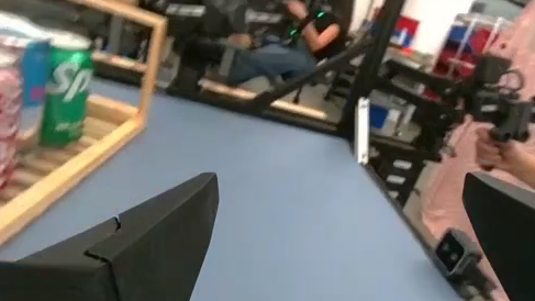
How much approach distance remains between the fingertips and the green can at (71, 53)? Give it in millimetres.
About 291 mm.
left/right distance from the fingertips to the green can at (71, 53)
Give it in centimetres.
Left: 27.0 cm.
